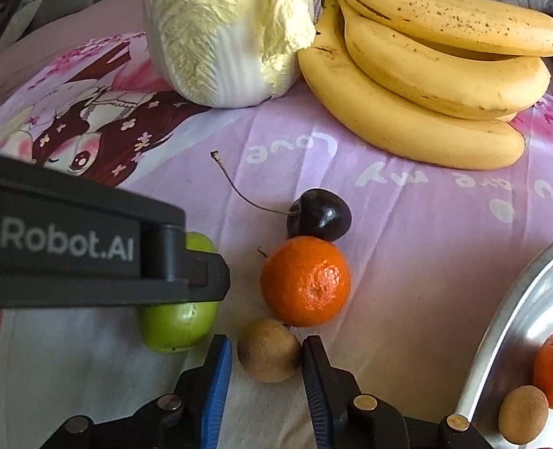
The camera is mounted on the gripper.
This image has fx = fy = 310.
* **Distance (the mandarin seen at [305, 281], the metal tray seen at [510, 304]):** 0.085 meters
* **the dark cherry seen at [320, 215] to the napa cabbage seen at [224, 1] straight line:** 0.122 meters
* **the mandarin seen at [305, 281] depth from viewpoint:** 0.117 meters
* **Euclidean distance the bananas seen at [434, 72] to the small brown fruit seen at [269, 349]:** 0.166 meters
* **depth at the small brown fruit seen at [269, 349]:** 0.109 meters
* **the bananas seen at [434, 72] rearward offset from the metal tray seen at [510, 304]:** 0.050 meters
